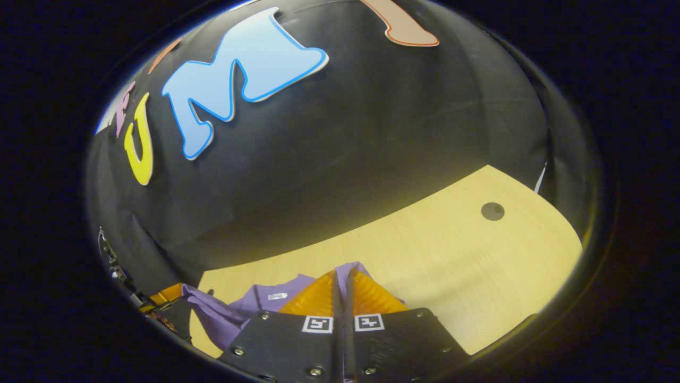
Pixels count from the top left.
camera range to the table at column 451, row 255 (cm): 22.2
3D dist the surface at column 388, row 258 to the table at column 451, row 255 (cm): 11.4
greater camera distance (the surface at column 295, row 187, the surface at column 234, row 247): surface at column 234, row 247
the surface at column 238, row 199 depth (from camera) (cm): 30.1
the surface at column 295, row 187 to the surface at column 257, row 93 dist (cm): 19.8
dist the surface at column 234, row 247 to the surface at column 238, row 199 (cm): 19.0
